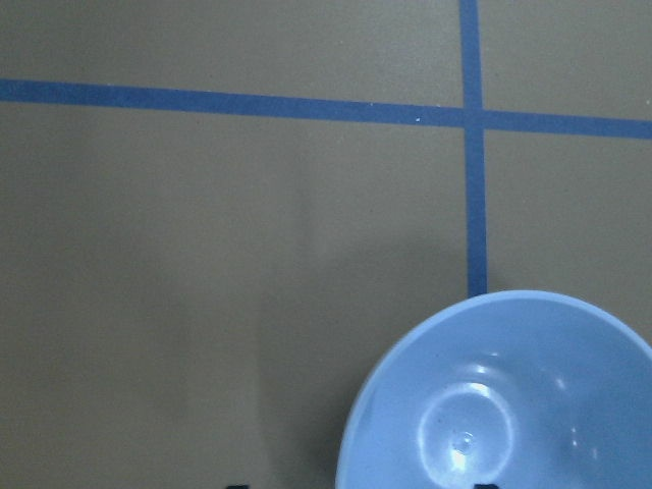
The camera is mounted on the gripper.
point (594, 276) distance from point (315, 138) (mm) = 154
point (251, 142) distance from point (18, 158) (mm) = 99
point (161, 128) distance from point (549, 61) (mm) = 196
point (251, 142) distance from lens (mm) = 217
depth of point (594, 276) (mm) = 235
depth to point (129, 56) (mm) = 213
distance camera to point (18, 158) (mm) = 203
